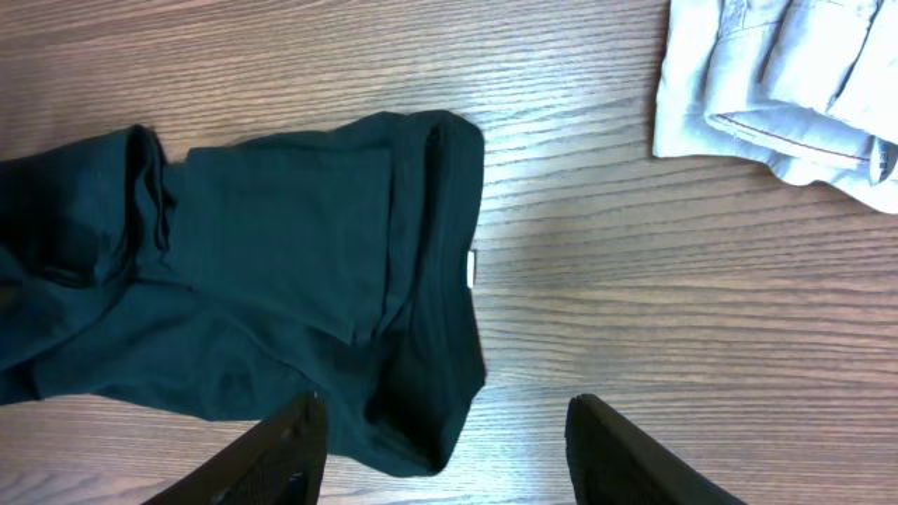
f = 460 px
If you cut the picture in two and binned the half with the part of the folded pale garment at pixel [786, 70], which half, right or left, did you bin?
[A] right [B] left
A

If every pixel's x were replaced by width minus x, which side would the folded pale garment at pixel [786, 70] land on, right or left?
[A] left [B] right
A

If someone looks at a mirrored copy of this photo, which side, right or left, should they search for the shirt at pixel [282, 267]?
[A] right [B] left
A

